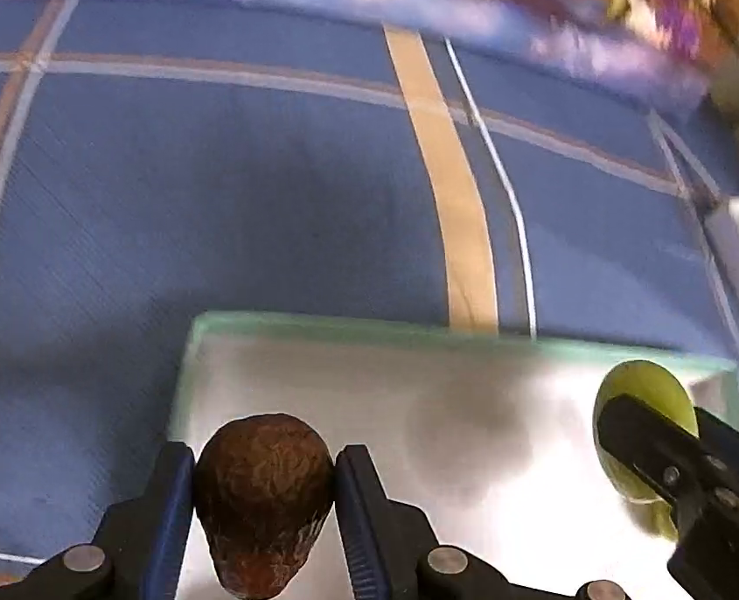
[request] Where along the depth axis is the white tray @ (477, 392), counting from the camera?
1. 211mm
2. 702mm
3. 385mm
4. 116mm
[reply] 1
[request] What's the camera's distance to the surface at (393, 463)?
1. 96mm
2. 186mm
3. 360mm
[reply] 2
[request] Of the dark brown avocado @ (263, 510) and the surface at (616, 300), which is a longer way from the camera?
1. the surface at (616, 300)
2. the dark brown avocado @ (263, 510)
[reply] 1
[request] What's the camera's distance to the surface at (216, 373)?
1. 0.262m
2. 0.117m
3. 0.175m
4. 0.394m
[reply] 3
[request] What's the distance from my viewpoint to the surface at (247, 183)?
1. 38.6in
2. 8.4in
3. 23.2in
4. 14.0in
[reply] 2
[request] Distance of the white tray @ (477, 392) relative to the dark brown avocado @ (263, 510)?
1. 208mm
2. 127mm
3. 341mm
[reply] 2
